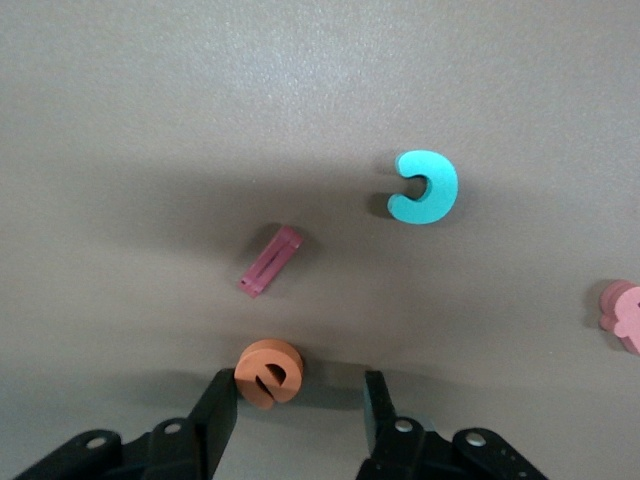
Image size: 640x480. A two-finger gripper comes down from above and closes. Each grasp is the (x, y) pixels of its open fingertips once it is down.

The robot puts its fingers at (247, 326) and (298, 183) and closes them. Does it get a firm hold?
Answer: No

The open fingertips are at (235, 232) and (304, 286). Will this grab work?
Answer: Yes

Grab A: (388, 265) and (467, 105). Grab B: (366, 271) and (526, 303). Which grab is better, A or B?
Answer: A

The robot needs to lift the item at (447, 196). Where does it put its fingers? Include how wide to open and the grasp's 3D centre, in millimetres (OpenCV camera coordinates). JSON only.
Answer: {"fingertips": [[390, 248], [455, 123]], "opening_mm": 47, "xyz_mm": [34, -19, 132]}

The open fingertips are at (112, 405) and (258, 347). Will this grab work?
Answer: No

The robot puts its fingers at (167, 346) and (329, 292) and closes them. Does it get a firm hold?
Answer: No

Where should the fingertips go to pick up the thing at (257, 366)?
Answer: [[208, 359], [328, 380]]

